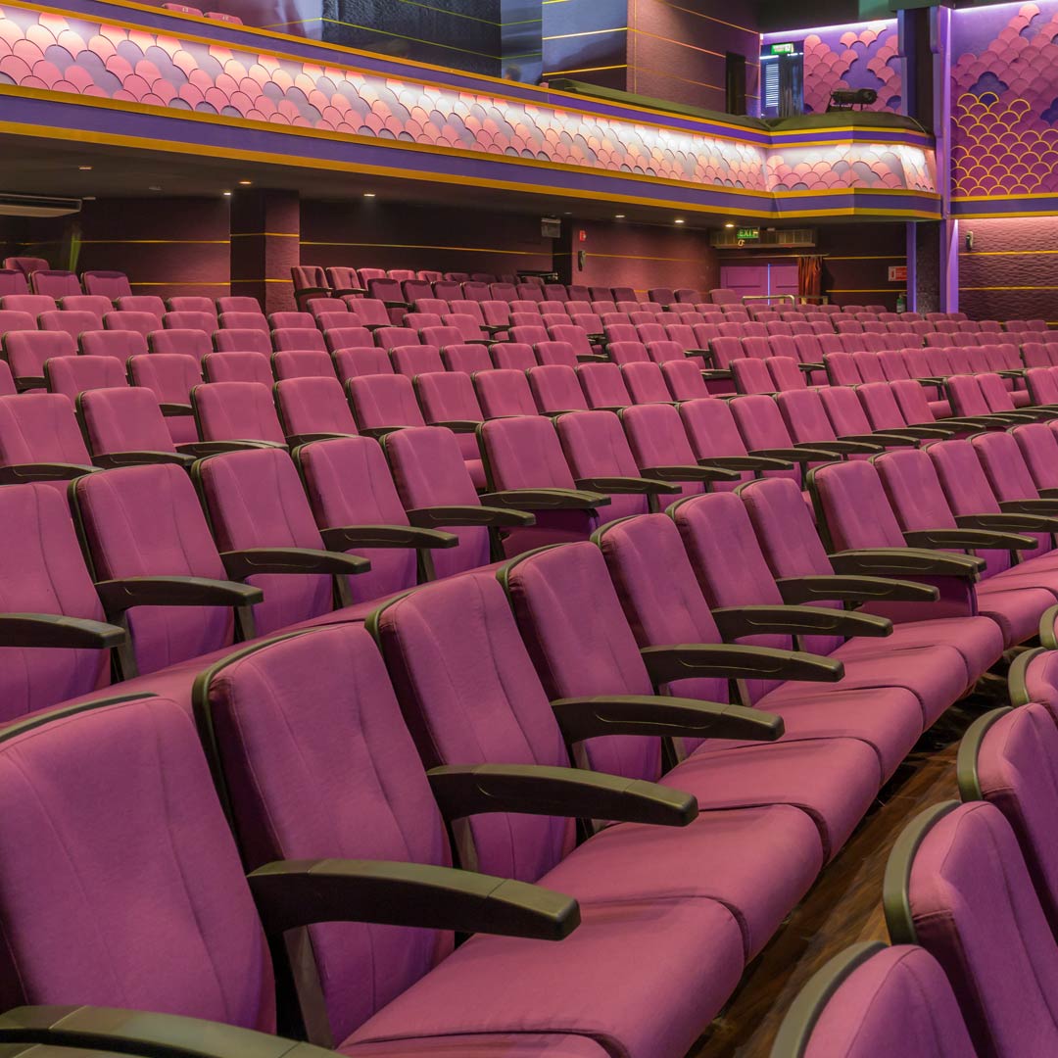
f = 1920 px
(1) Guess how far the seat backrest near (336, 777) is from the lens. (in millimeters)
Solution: ~2772 mm
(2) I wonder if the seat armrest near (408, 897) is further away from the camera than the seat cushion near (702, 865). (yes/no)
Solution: no
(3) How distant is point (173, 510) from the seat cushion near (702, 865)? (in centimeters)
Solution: ~157.3 cm
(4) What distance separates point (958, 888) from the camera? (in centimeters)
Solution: ~218.5 cm
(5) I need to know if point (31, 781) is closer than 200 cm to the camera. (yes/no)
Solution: no
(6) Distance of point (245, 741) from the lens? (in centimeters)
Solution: ~265.7 cm
